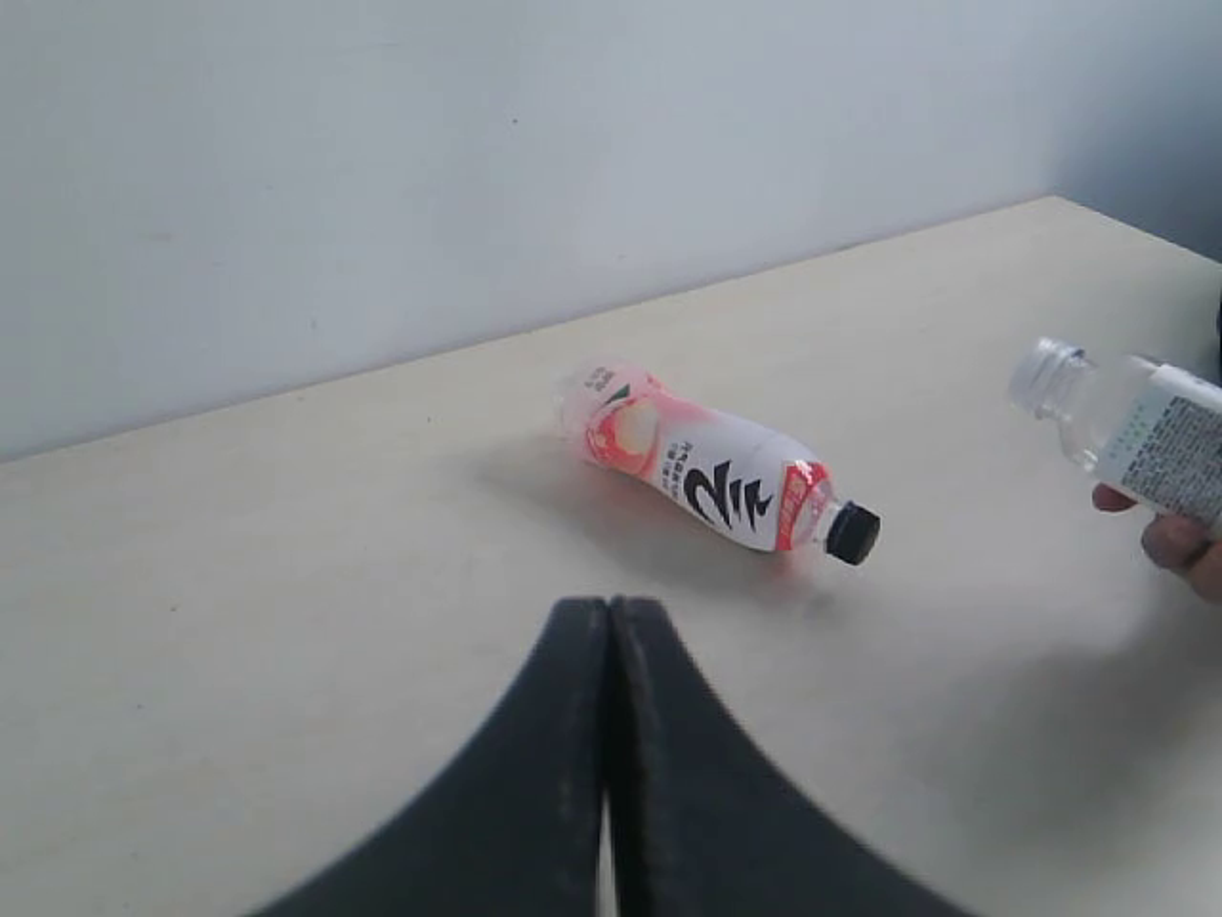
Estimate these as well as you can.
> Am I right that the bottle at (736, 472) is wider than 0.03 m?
yes
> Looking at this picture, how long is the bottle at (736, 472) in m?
0.204
